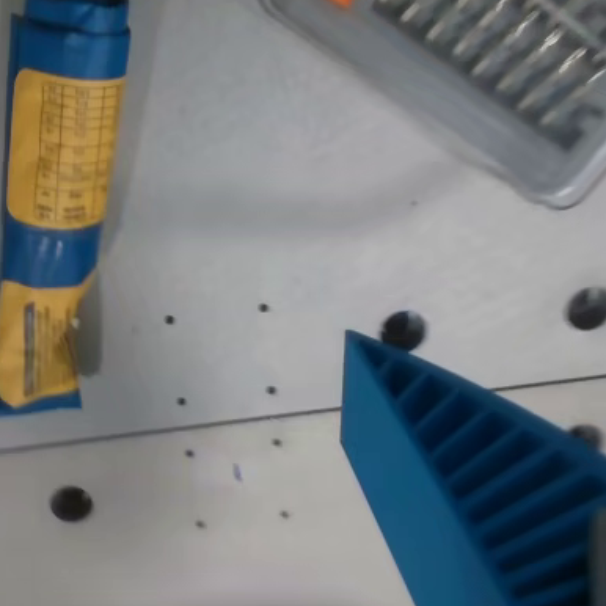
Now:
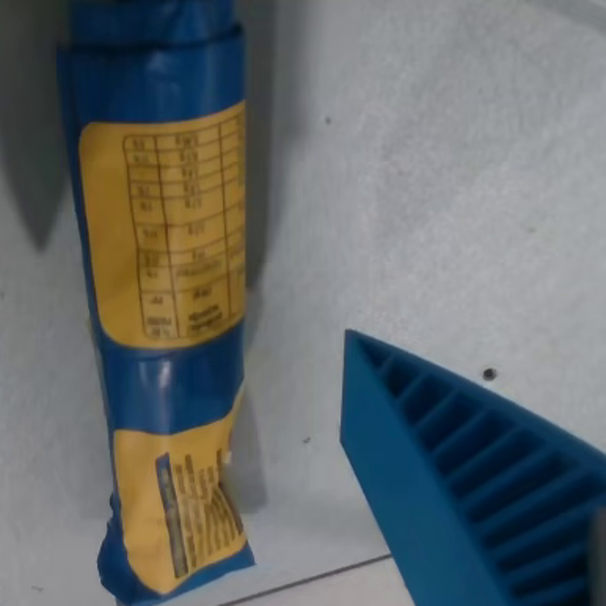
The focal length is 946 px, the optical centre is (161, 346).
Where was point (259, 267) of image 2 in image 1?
[122, 197]
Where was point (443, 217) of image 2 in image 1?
[248, 190]
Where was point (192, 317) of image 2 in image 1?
[65, 210]
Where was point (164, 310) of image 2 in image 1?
[49, 201]
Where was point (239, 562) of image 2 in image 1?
[70, 402]
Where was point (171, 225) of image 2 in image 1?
[63, 145]
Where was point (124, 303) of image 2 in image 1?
[25, 191]
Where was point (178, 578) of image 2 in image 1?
[25, 397]
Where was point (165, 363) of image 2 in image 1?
[44, 238]
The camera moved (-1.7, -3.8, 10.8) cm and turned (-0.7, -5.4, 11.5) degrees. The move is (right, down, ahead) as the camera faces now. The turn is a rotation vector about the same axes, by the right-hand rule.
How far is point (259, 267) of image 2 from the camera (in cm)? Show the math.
In image 1: (122, 197)
Lens distortion: small
Without the rotation = (122, 197) rotated by (0.7, 5.4, -11.5) degrees = (181, 187)
Shift in y = 187 - 267 = -80 px
Pixels from centre = 187 - 346 = -159 px
Depth = (focal length * move down - pixels from centre * move ahead) / shift = (946 * (-3.8) - (-159) * 10.8) / (-80) = (-3594.8 - (-1717.2)) / (-80) = -1877.6 / (-80) = 23.5 cm
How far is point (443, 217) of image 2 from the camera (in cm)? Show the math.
In image 1: (248, 190)
Lens distortion: small
Without the rotation = (248, 190) rotated by (0.7, 5.4, -11.5) degrees = (304, 153)
Shift in x = 304 - 443 = -139 px
Pixels from centre = 304 - 161 = 143 px
Depth = (focal length * move right - pixels from centre * move ahead) / shift = (946 * (-1.7) - 143 * 10.8) / (-139) = (-1608.2 - 1544.4) / (-139) = -3152.6 / (-139) = 22.7 cm
